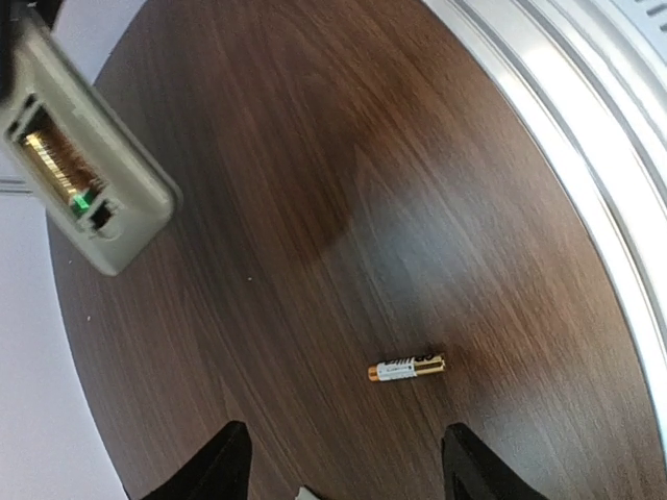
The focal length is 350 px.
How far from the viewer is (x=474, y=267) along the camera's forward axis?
0.165 m

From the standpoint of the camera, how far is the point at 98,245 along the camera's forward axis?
11.1 centimetres

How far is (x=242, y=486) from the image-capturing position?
84 millimetres

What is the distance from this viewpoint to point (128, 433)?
0.382 metres

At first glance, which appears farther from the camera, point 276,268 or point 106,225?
point 276,268

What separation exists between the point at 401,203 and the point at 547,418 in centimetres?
13.8

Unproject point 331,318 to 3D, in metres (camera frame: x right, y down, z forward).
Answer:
(-0.006, 0.034, 0.206)

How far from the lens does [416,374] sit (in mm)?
174

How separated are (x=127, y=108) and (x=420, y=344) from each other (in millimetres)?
398

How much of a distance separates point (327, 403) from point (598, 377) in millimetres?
160

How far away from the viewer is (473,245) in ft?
0.539

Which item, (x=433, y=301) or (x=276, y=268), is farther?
(x=276, y=268)

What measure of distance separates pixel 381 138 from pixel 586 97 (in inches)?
4.42

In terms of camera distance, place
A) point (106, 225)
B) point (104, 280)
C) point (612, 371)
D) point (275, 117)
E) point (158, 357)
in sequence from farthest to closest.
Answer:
1. point (104, 280)
2. point (158, 357)
3. point (275, 117)
4. point (612, 371)
5. point (106, 225)

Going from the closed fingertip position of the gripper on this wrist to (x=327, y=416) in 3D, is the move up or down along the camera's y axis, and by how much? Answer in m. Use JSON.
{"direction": "down", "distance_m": 0.048}

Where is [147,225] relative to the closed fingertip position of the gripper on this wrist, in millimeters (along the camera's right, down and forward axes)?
(-72, -66, 21)

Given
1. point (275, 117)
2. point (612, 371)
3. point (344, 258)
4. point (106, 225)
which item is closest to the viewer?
point (106, 225)

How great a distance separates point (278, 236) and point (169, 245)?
13.0 centimetres

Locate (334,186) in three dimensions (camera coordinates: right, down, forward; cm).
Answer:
(-0.5, -4.3, 20.1)

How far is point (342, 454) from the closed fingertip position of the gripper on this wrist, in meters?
0.138

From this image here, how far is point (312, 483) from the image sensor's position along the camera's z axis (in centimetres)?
22.3

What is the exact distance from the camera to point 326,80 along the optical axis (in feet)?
0.658

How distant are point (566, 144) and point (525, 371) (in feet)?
0.370

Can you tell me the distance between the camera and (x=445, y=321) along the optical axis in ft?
0.567

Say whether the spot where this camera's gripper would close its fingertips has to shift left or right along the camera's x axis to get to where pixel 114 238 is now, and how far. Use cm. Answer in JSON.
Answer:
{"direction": "left", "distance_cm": 8.6}

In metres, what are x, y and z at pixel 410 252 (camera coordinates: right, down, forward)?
(0.035, -0.004, 0.181)

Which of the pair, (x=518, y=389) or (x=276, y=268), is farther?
(x=276, y=268)
